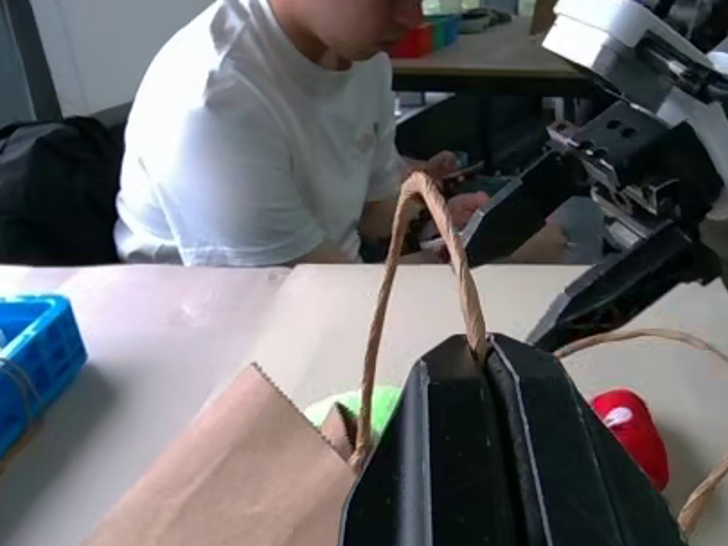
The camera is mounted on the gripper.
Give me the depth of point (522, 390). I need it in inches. 2.9 in
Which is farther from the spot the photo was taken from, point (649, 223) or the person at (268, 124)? the person at (268, 124)
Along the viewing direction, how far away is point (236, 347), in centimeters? 57.6 cm
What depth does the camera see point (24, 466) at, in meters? 0.458 m
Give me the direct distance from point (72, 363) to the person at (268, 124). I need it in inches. 14.0 in
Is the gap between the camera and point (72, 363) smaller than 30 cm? no
